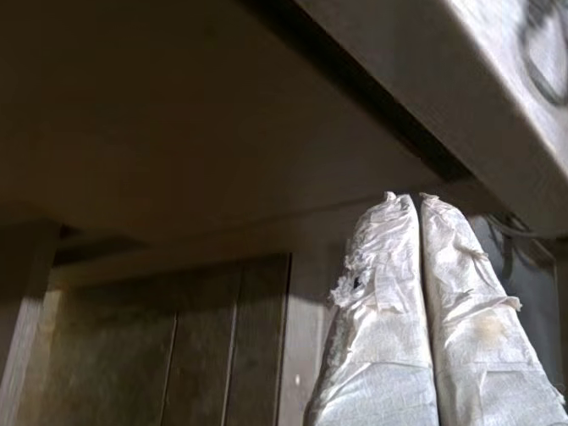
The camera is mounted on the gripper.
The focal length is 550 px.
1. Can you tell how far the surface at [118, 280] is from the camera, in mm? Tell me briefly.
The estimated depth of the surface at [118, 280] from the camera is 628 mm.
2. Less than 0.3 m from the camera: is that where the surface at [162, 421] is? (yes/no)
no
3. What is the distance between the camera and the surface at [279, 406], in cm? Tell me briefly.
From where the picture was taken, the surface at [279, 406] is about 45.3 cm away.
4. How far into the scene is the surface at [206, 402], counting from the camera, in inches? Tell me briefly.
In this image, the depth of the surface at [206, 402] is roughly 19.8 in.
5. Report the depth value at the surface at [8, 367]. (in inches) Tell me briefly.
Relative to the camera, the surface at [8, 367] sits at a depth of 20.3 in.
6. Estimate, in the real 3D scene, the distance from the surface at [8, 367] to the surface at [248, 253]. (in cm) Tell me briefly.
Straight-line distance, the surface at [8, 367] to the surface at [248, 253]: 23.1 cm.
